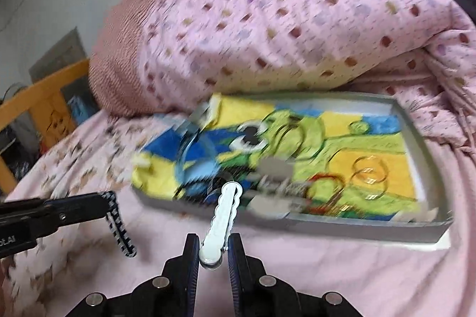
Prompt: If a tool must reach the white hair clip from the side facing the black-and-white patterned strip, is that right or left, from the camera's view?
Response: left

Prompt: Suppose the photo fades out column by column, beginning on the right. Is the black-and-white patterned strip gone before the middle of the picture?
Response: no

